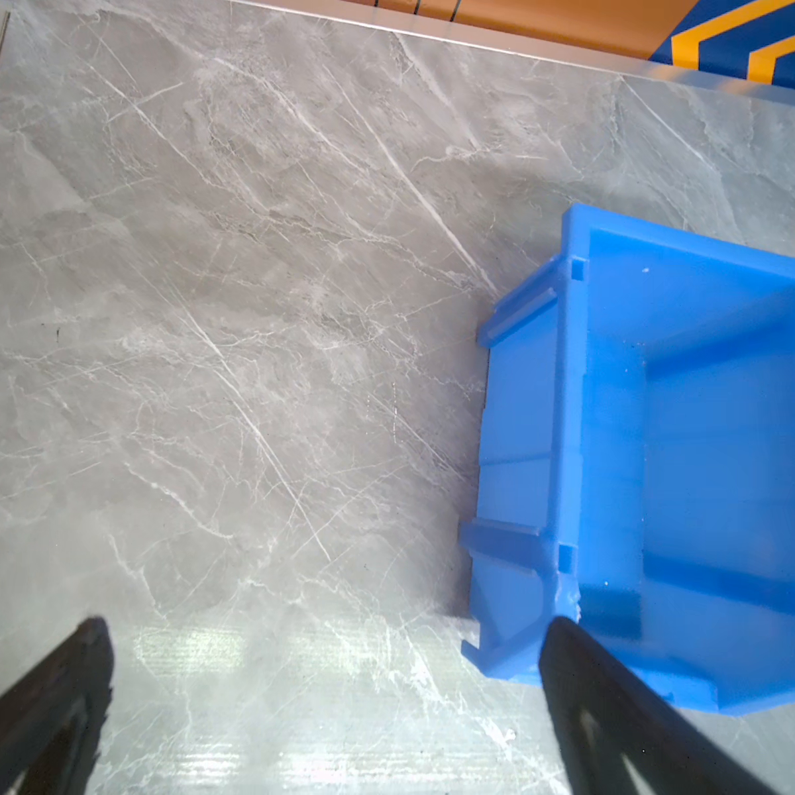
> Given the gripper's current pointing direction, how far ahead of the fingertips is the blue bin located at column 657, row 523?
17.7 cm
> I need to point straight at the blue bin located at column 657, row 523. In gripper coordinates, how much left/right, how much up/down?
23.2 cm right, 13.1 cm down
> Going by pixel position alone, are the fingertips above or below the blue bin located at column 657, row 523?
below
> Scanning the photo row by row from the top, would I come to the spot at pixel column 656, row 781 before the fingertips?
no
